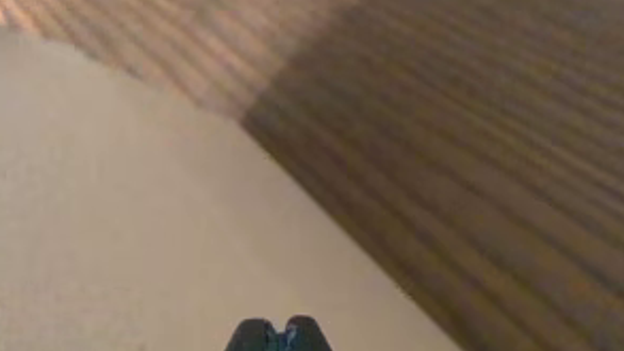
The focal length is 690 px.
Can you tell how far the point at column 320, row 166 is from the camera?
Maybe 11.8in.
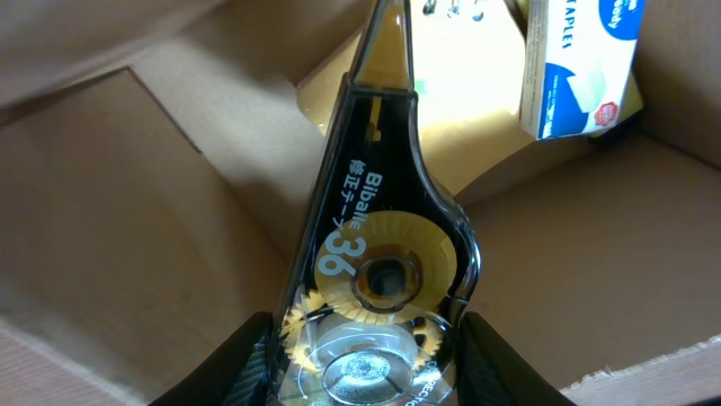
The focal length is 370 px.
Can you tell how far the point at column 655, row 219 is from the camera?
Maybe 5.1in.
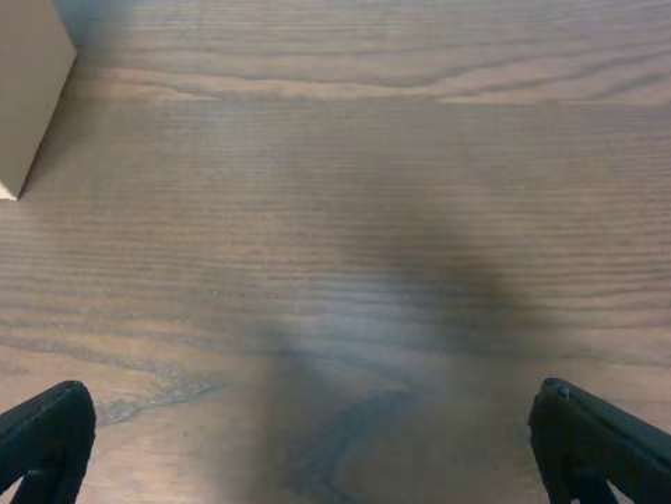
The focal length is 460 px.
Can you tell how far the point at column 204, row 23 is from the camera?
Maybe 12.9in.
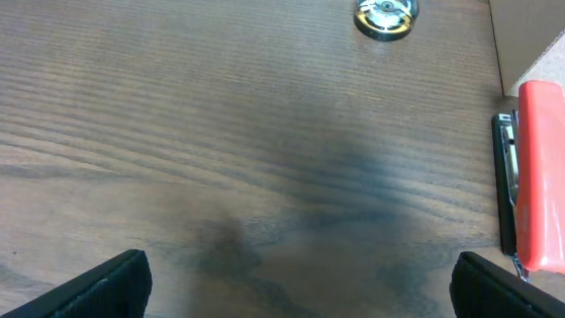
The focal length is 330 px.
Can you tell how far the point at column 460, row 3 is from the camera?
Maybe 10.0in.
